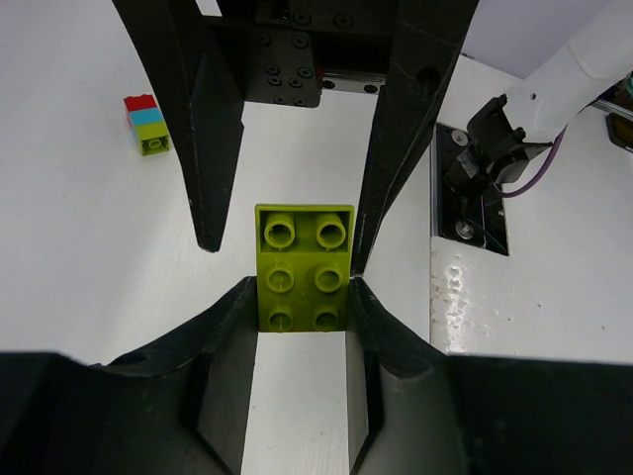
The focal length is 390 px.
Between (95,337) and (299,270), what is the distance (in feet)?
1.003

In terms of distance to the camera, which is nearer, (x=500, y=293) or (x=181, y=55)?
(x=181, y=55)

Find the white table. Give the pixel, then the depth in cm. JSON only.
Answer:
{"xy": [90, 248], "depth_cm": 38.1}

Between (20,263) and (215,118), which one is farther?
(20,263)

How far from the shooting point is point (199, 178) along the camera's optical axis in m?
0.146

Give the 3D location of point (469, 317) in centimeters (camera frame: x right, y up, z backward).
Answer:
(19.9, -9.3, -48.8)

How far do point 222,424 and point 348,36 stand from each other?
0.457ft

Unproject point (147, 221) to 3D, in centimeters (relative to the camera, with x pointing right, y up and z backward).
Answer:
(-17.5, 2.4, -40.9)

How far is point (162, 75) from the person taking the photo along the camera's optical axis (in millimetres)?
128

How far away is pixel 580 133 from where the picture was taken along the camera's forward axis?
72.5cm

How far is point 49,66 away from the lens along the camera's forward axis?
1.454 ft

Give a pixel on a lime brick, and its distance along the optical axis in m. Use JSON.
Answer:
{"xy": [304, 268], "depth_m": 0.130}

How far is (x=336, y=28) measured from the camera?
13.6 cm

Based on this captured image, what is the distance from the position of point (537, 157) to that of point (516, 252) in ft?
0.668

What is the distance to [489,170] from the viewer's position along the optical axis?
49.0cm

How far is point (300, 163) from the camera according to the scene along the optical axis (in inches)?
19.61

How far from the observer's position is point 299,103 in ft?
0.603

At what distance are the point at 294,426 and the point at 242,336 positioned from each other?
30.4 centimetres

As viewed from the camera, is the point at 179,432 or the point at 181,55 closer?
the point at 179,432
